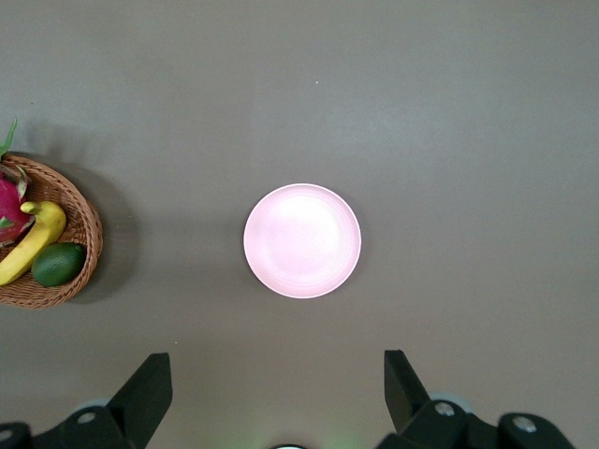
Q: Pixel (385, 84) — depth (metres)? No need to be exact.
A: 0.59 metres.
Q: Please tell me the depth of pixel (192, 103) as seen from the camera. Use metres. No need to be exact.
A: About 0.60 metres from the camera.
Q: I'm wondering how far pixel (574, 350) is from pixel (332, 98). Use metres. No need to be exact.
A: I'd say 0.62 metres.
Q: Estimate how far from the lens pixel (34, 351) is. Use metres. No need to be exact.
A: 0.68 metres from the camera.
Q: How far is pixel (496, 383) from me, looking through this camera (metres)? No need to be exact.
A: Looks like 0.66 metres.
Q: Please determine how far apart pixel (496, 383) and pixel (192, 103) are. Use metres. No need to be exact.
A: I get 0.74 metres.
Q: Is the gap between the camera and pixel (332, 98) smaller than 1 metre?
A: yep
